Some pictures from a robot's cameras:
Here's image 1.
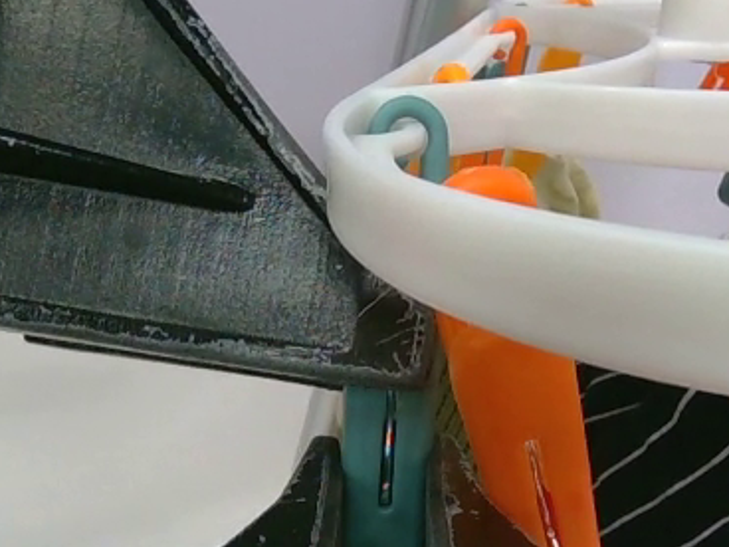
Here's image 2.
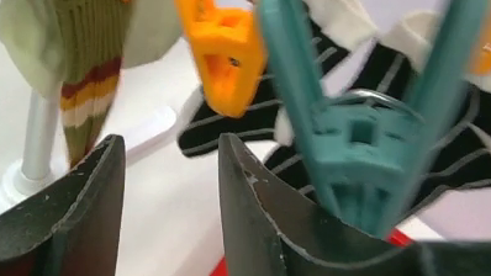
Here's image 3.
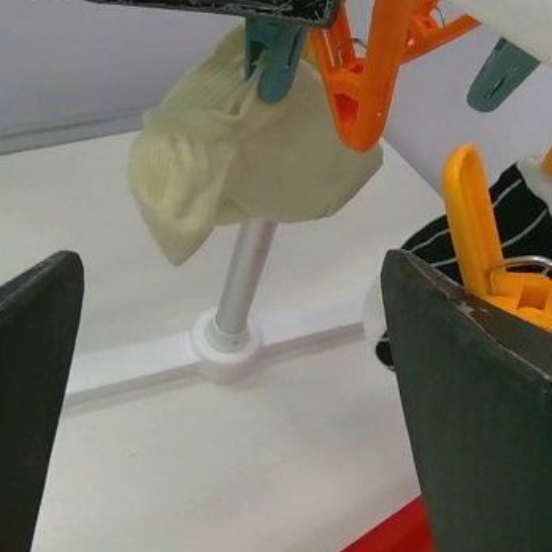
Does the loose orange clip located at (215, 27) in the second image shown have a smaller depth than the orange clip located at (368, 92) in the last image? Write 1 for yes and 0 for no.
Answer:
1
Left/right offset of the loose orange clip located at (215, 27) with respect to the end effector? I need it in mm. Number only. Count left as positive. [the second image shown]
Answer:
-12
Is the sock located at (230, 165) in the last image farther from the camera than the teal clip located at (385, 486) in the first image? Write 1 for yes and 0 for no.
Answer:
1
